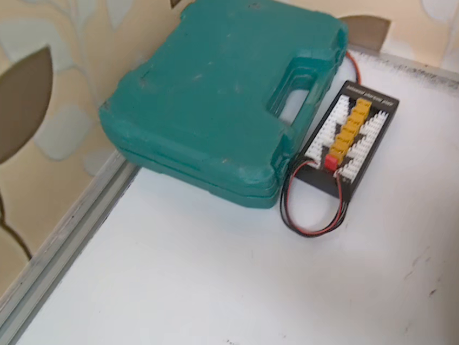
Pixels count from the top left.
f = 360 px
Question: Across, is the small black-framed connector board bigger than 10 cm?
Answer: no

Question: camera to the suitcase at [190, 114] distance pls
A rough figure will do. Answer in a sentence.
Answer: In camera coordinates, the suitcase at [190, 114] has a depth of 34 cm.

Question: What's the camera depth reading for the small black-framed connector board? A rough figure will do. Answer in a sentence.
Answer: The camera sees the small black-framed connector board at a depth of 38 cm.

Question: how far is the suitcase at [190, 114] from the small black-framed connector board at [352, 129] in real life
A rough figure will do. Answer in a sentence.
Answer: The small black-framed connector board at [352, 129] and the suitcase at [190, 114] are 16 cm apart.

